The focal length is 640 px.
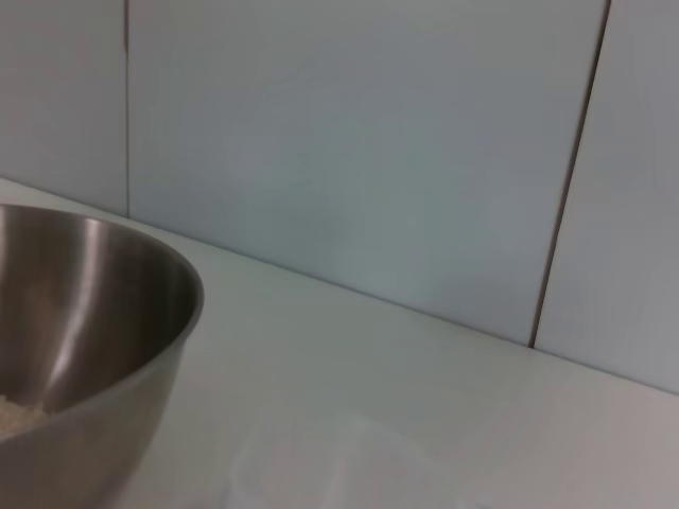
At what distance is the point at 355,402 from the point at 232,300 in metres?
0.151

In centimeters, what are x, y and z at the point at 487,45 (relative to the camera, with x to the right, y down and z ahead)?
(8.9, -13.4, 40.9)

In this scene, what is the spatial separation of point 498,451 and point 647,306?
147mm

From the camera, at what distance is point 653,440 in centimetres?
35.4

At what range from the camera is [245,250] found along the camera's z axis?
56.0 cm

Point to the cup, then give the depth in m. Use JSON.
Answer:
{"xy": [340, 466], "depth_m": 0.301}

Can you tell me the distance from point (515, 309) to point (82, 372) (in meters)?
0.280

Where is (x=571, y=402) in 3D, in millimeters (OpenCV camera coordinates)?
(133, 87, 384)

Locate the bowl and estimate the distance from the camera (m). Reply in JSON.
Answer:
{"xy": [86, 309], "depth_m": 0.304}

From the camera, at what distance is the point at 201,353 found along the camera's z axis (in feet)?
1.279

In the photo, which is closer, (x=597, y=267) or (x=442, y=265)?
(x=597, y=267)

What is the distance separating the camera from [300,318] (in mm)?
452

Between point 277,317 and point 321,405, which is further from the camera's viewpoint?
point 277,317

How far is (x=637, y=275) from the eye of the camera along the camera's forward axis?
39.8 centimetres

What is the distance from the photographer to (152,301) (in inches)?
11.08

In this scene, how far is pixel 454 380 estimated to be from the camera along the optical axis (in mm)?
393

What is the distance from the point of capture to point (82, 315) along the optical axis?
305 millimetres

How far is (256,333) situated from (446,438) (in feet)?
0.488
